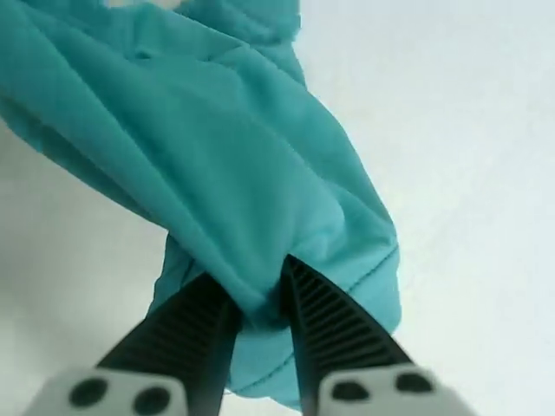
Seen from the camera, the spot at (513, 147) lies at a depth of 10.3 inches.
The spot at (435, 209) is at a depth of 10.4 inches.
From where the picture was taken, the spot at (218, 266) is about 4.8 inches away.
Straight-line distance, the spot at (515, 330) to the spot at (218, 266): 10.5 inches.
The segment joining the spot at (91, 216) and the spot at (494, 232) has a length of 10.5 inches.
